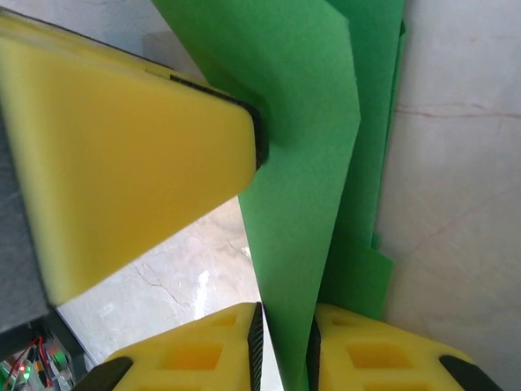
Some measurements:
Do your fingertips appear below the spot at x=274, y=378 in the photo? No.
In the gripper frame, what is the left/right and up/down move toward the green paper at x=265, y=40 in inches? 0 inches left and 3 inches up, then it's aligned.
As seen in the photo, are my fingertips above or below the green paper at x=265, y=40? The fingertips appear below the green paper at x=265, y=40 in the photo.
